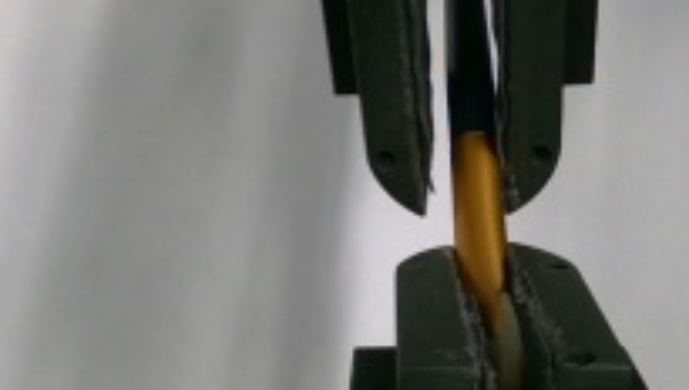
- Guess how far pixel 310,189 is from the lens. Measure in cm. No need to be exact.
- 22cm
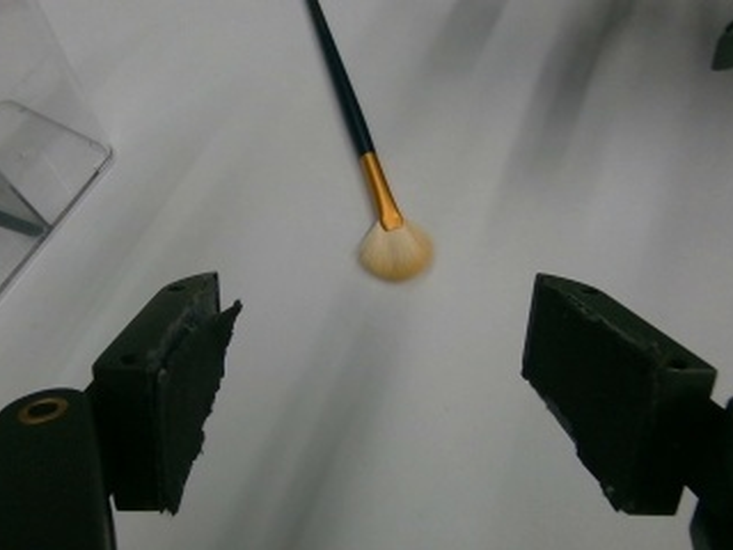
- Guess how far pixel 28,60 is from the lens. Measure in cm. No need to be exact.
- 21cm
